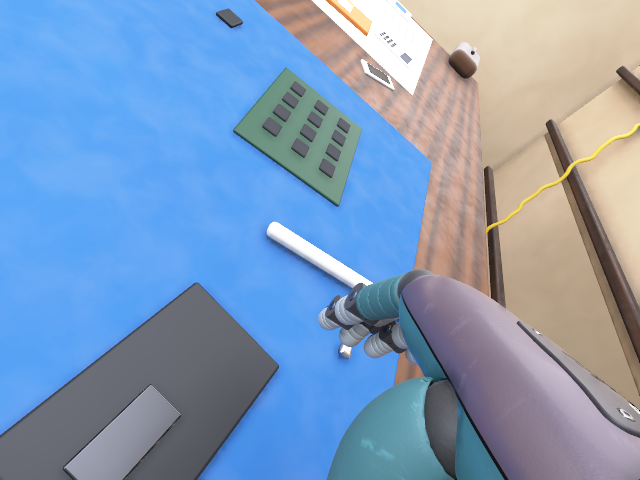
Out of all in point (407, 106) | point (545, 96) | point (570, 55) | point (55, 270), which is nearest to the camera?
point (55, 270)

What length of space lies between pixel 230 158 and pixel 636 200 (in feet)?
3.487

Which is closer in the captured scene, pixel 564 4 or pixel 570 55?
pixel 564 4

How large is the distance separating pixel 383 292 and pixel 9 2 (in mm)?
448

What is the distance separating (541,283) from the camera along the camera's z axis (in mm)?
1754

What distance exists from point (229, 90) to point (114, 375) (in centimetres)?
36.9

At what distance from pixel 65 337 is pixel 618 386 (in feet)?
5.090

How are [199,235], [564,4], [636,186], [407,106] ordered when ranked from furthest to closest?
1. [564,4]
2. [636,186]
3. [407,106]
4. [199,235]

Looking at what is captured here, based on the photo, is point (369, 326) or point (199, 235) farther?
point (199, 235)

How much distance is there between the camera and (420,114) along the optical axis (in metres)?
0.881

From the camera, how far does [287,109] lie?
52.4 cm

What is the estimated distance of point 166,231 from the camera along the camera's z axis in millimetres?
318

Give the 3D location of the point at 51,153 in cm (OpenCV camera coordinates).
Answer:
(-21.5, -6.9, 29.5)

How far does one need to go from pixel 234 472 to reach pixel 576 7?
2895mm

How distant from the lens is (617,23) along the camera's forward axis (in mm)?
2146

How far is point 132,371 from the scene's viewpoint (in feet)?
0.797

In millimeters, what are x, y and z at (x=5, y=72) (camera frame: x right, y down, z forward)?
(-263, -140, 308)

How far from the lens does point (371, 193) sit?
547 mm

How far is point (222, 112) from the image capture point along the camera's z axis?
44.5 centimetres

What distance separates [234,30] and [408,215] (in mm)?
390

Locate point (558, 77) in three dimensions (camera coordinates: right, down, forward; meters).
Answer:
(1.550, -1.056, 2.392)

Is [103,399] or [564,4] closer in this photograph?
[103,399]

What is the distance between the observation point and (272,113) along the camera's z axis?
49.7cm
